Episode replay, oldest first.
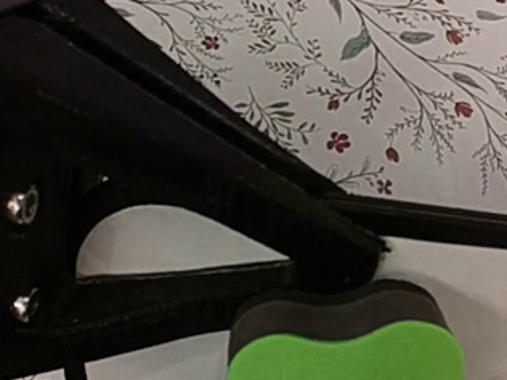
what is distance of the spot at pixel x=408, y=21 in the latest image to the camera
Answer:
Approx. 430 mm
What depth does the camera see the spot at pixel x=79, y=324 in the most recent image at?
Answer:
Approx. 96 mm
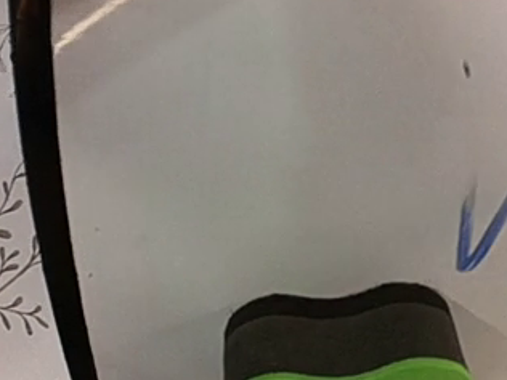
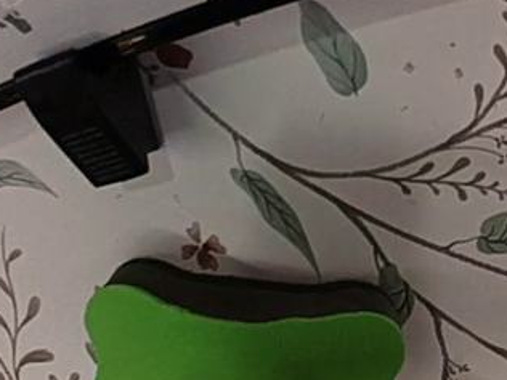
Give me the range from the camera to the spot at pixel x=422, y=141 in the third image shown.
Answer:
Approx. 118 mm
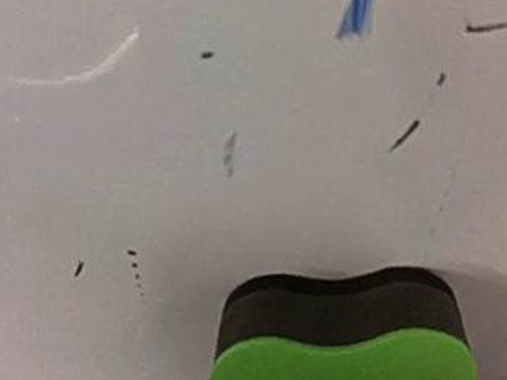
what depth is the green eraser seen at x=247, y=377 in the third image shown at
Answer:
Approx. 113 mm
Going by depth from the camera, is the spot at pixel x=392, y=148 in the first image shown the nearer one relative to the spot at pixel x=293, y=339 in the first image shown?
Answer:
No
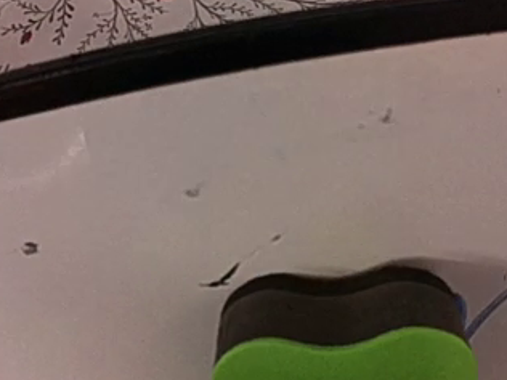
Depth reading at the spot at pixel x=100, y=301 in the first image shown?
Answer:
Approx. 101 mm
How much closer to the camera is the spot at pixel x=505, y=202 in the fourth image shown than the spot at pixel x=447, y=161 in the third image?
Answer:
44 mm
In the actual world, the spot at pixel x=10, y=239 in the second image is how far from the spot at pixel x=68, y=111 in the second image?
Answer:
Approx. 204 mm
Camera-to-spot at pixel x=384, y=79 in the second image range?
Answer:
Approx. 67 mm
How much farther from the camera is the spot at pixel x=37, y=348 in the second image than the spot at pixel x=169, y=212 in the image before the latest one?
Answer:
160 mm
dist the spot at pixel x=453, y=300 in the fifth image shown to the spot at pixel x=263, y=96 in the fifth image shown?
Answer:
Approx. 43 mm
